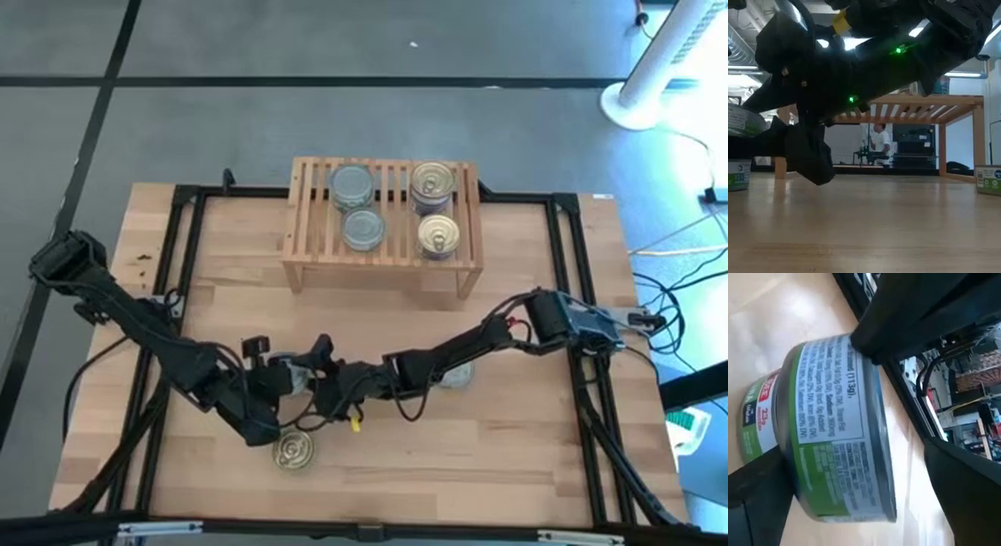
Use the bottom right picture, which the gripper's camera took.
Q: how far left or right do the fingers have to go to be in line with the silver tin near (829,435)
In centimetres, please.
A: Left: 1.3 centimetres.
